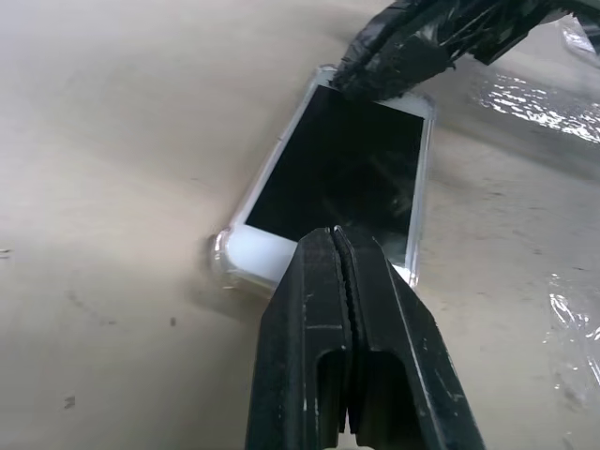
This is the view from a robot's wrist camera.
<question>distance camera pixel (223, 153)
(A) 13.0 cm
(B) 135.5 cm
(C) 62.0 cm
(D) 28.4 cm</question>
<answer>(A)</answer>
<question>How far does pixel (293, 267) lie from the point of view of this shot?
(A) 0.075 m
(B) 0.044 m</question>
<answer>(A)</answer>
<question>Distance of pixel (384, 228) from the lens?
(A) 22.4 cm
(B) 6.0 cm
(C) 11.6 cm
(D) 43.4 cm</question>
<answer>(C)</answer>
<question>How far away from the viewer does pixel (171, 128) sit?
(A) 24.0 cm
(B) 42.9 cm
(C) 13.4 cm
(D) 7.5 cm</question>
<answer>(C)</answer>
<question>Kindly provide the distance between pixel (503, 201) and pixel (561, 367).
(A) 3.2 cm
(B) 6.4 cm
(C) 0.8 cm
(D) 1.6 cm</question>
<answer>(B)</answer>
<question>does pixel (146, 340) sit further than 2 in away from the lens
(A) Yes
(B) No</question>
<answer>(A)</answer>
